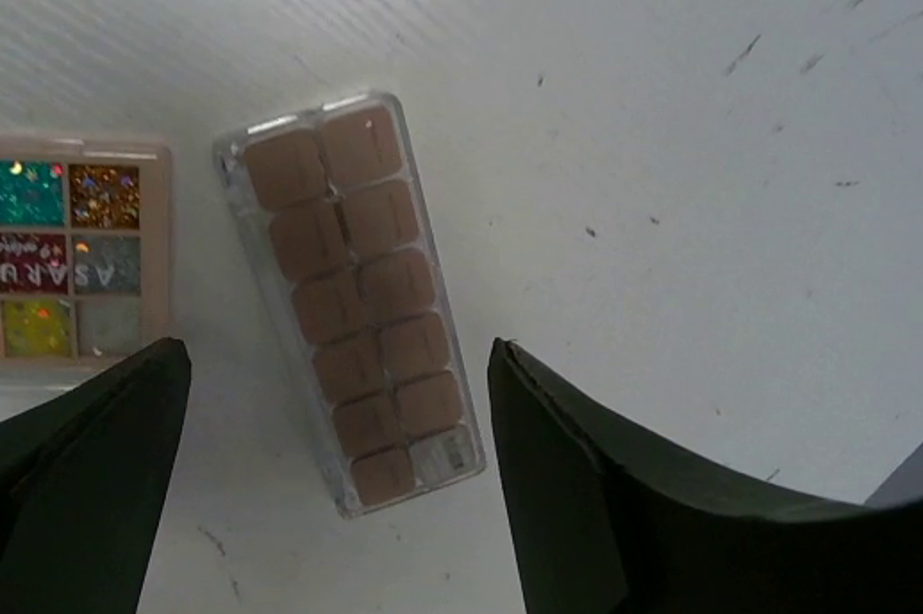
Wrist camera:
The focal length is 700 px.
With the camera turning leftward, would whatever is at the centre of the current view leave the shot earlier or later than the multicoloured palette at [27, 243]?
earlier
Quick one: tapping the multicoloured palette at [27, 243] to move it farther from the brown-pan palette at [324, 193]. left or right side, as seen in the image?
right
